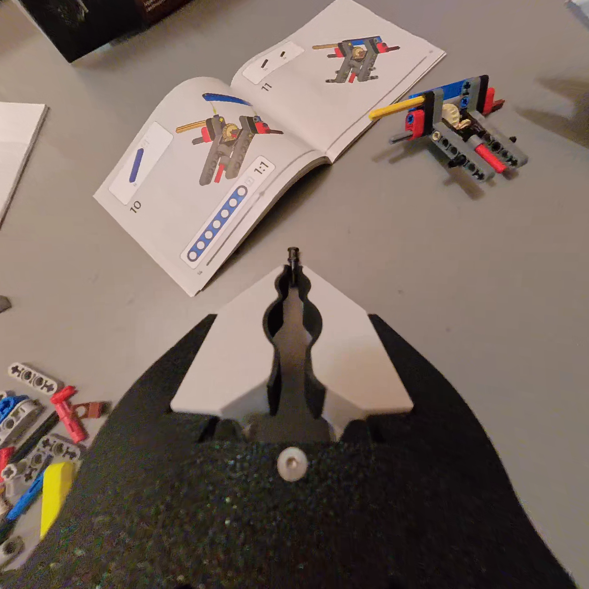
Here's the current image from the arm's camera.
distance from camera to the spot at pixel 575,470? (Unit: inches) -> 4.9 in
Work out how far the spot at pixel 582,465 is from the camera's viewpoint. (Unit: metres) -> 0.126 m
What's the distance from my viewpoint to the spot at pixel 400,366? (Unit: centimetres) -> 7.6 cm
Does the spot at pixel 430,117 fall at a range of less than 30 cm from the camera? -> yes
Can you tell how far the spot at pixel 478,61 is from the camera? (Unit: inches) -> 7.6 in
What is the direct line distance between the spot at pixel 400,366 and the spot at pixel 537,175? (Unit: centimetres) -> 19.1 cm
